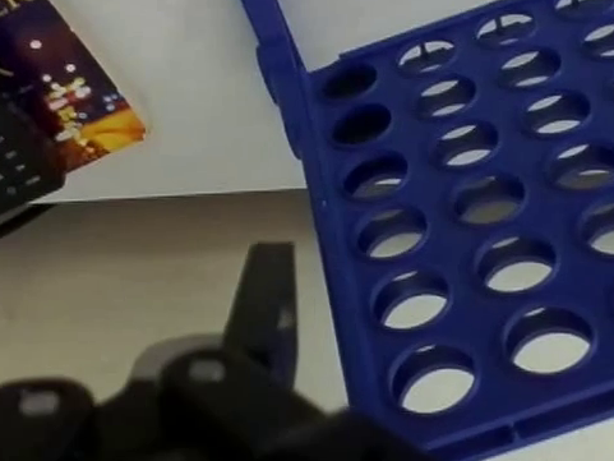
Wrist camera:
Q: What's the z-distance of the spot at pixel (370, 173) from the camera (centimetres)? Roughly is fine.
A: about 31 centimetres
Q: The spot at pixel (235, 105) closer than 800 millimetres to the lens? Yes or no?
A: yes
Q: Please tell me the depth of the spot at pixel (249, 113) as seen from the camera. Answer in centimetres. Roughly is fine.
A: about 47 centimetres
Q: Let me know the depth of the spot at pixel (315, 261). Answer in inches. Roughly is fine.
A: about 20 inches
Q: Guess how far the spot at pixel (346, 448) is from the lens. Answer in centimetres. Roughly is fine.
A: about 10 centimetres
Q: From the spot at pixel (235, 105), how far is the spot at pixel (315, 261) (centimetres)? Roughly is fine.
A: about 10 centimetres
